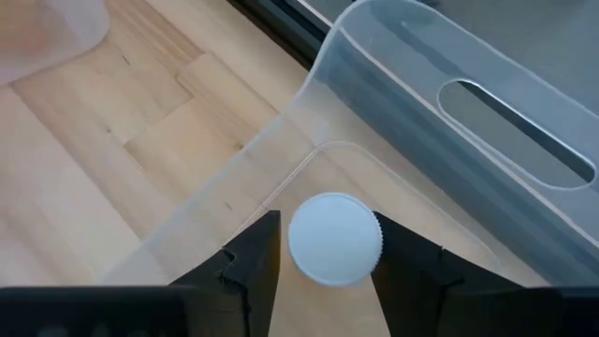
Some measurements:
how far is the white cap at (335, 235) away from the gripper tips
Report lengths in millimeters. The gap is 37 millimeters.
